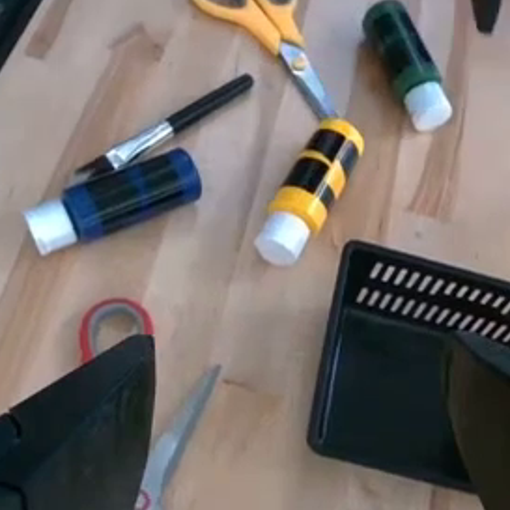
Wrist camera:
Camera-to-green paint bottle at (408,58) range (centimeters)? Digits only.
Answer:
41.8
how wide is the green paint bottle at (408,58), more than 4 centimeters?
Answer:
No
